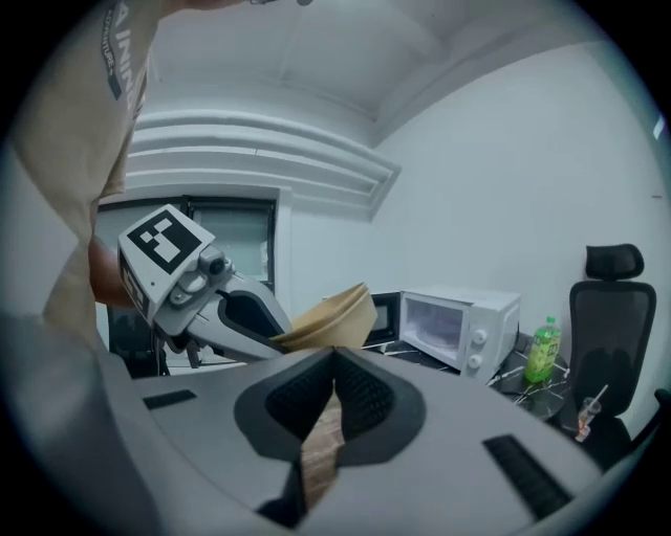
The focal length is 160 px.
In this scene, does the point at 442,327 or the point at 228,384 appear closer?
the point at 228,384

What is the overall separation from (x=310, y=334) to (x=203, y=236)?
14.8cm

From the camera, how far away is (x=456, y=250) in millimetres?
947

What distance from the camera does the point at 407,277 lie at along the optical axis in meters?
1.336

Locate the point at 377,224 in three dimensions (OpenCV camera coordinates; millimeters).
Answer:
(440, -465, 1634)

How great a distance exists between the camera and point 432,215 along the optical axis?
109.1cm

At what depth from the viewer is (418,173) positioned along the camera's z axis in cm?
114.9

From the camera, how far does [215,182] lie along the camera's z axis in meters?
1.024

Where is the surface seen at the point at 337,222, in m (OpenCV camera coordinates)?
(0.001, -0.461, 1.564)

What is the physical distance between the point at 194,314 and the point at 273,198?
5.137ft

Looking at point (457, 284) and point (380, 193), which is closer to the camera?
point (457, 284)

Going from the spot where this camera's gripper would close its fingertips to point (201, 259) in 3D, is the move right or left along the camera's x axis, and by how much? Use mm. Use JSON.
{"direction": "left", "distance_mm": 120}

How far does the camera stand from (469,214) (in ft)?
2.773

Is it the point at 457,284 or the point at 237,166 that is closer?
the point at 457,284

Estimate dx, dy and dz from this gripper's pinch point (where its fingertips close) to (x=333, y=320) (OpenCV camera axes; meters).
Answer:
(0.004, -0.001, 0.045)

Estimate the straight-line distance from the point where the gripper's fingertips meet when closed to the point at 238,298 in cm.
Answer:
11.5

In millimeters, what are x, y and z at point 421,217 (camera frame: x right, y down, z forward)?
(698, -417, 1176)

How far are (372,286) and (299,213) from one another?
108.5cm

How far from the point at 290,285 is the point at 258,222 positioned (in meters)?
0.727

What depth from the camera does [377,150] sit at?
154.3 centimetres

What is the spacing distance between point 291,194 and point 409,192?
3.429 feet

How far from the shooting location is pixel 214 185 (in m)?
1.043

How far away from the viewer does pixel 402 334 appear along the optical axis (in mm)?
665

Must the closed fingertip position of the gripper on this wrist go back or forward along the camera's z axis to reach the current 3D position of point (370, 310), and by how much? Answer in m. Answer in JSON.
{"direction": "forward", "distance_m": 0.095}

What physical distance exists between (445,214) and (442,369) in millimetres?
1034

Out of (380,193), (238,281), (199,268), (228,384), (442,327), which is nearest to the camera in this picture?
(228,384)

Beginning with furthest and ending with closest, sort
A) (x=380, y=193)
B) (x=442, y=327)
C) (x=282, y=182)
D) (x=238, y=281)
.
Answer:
(x=380, y=193)
(x=282, y=182)
(x=442, y=327)
(x=238, y=281)
